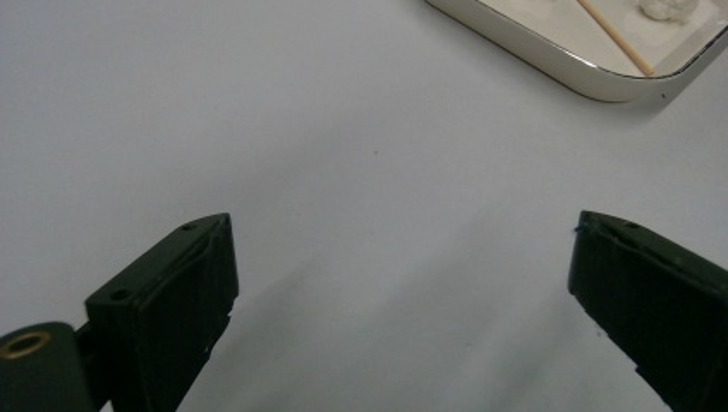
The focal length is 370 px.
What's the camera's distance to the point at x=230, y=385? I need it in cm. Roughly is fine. 10 centimetres
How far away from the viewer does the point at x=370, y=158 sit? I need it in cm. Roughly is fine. 15 centimetres
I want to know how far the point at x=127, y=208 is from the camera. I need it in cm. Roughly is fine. 13 centimetres
